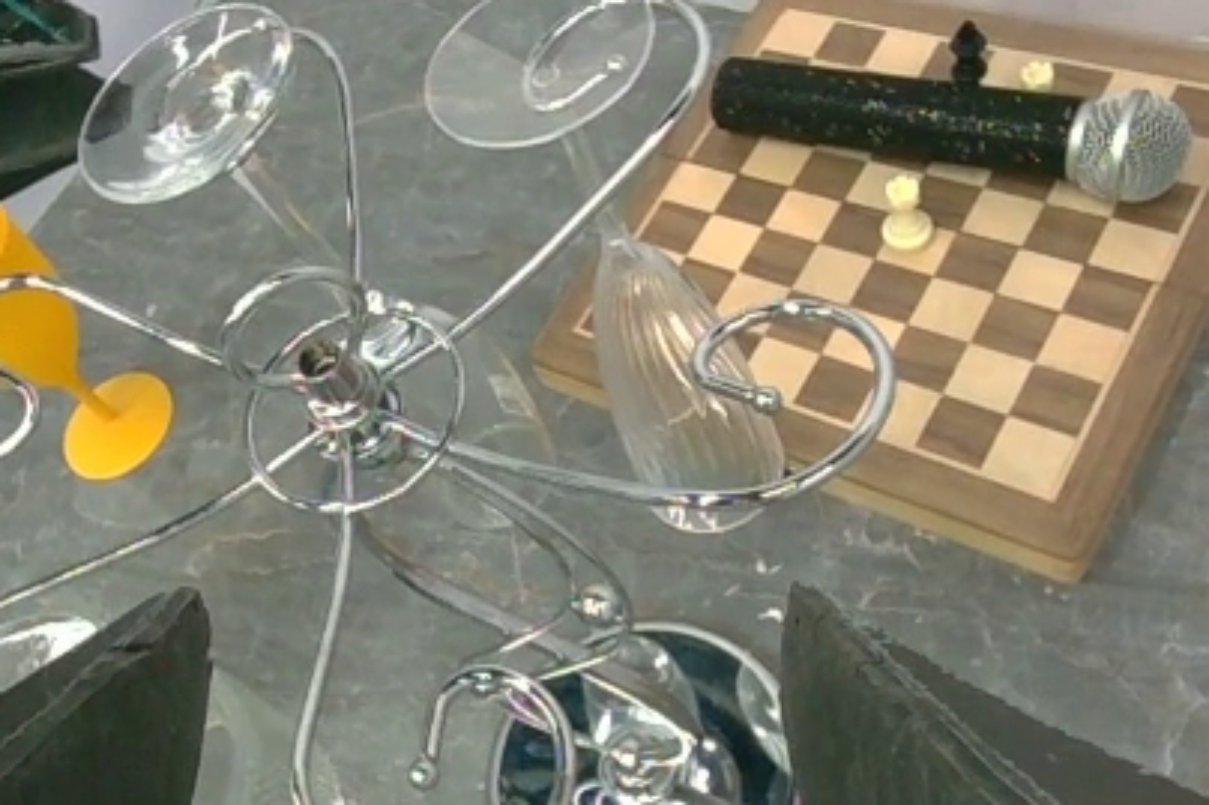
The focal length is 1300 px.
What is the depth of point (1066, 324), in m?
0.59
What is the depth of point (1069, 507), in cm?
54.7
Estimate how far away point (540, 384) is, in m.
0.70
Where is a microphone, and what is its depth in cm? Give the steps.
Pixel: (1102, 145)
Edge pixels: (714, 112), (1185, 151)
Size in pixels = √((1185 - 714)² + (151 - 112)²) = 473 px
Actual size ≈ 23.1 cm
Distance = focal length × actual size / size in pixels = 1300 × 23.1 / 473 = 63.5 cm
